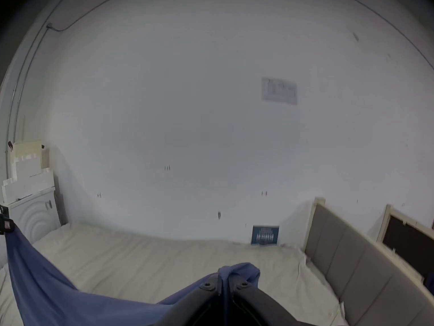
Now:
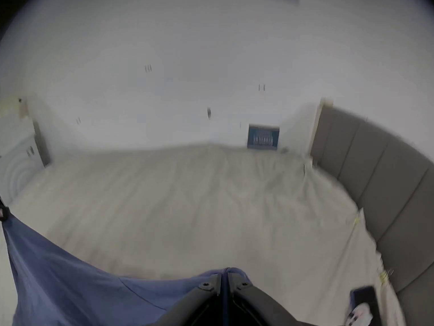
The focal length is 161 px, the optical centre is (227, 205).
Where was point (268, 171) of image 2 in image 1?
[268, 274]
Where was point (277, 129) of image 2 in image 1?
[277, 227]
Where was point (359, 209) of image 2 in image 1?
[340, 303]
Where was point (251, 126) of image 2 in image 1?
[254, 227]
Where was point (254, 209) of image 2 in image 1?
hidden
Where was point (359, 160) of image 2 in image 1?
[342, 262]
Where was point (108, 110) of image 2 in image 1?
[128, 195]
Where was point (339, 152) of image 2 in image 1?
[328, 252]
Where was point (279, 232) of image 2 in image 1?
out of view
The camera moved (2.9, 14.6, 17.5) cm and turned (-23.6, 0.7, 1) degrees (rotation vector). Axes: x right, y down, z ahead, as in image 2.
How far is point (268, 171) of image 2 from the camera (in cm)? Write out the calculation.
Match in image 1: (268, 274)
Lens distortion: too large to triangulate
Depth ~ 61.2 cm
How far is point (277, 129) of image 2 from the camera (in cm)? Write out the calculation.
Match in image 1: (277, 227)
Lens distortion: too large to triangulate
Depth ~ 82.1 cm
